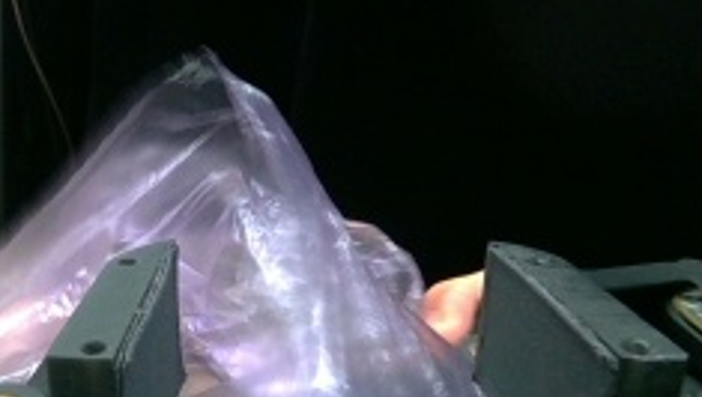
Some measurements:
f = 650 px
Q1. Tell me how far it is between the spot at x=497, y=61 and the spot at x=374, y=28. (in centimeters)
A1. about 22.8 centimetres

Q2. Is the spot at x=560, y=105 out past 200 centimetres from the camera? (yes/no)
A2. no

Q3. How far does the spot at x=497, y=61 lie from the point of view of this shot (centimeters)?
A3. about 116.6 centimetres

Q4. Between the spot at x=359, y=34 and the spot at x=389, y=85, how far is it (centimeters)?
A4. about 10.9 centimetres

